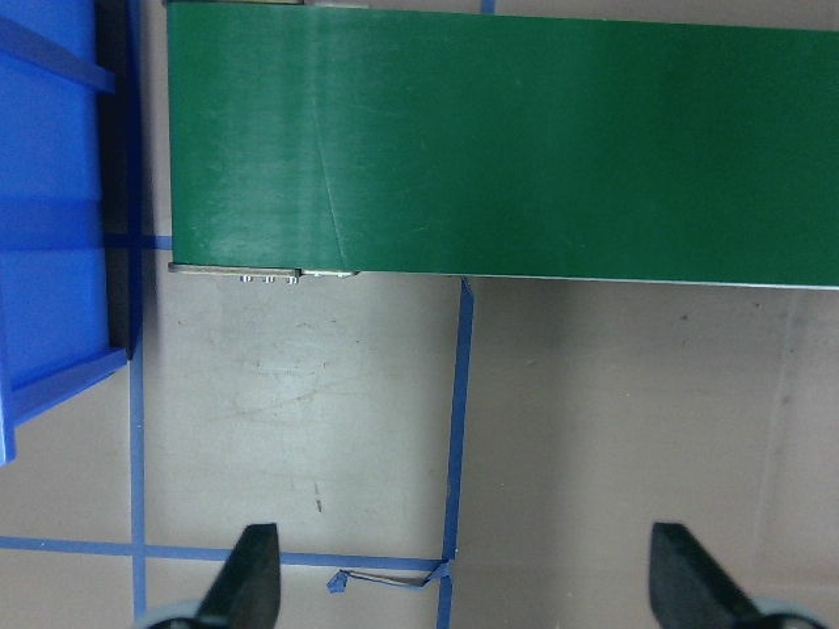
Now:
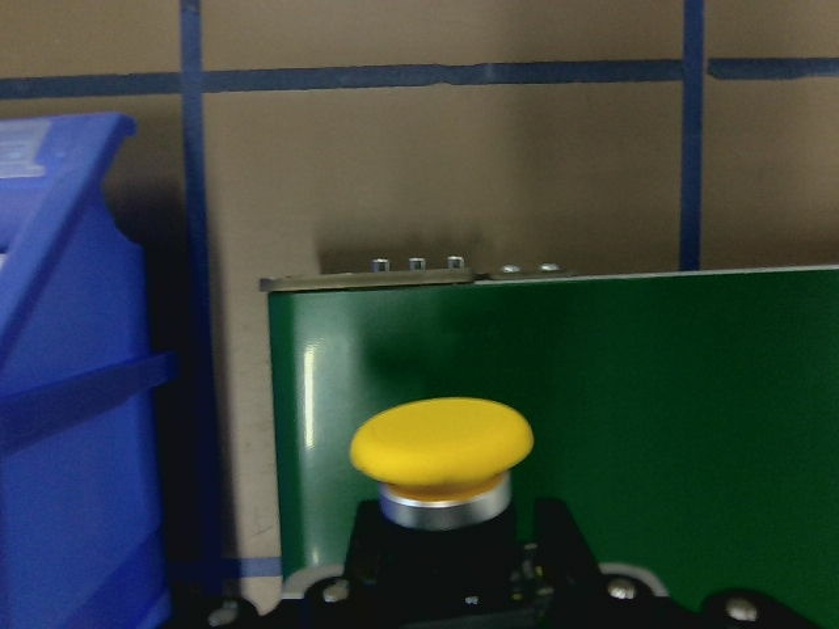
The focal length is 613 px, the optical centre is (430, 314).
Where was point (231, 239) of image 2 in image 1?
out of view
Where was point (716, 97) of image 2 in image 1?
out of view
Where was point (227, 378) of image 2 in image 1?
[154, 95]
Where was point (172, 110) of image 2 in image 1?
out of view
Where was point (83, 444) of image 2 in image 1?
[40, 85]
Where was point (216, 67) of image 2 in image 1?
out of view
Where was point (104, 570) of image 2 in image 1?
[51, 187]
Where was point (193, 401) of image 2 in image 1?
[128, 111]
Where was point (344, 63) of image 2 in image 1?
out of view
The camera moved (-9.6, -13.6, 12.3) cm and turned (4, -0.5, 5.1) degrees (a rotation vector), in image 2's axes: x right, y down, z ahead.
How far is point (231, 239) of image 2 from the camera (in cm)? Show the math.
Match in image 1: out of view, so can't triangulate
Estimated depth ≈ 30.3 cm
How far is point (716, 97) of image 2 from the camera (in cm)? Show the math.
Match in image 1: out of view, so can't triangulate
Estimated depth ≈ 30.0 cm
